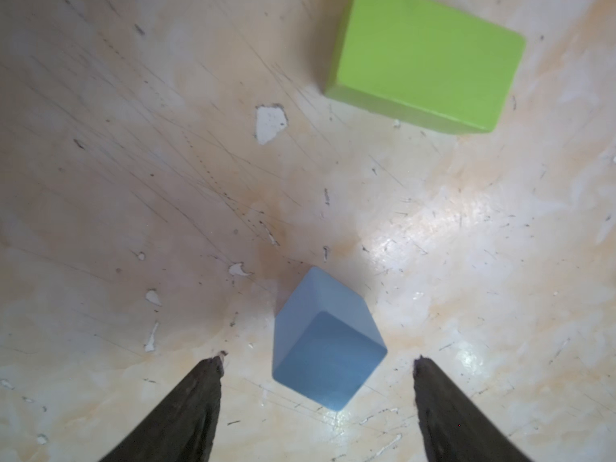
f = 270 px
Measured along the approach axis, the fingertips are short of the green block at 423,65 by 20mm.
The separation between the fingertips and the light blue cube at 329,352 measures 14mm.
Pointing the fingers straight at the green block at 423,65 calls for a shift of 30mm to the right and 90mm up.
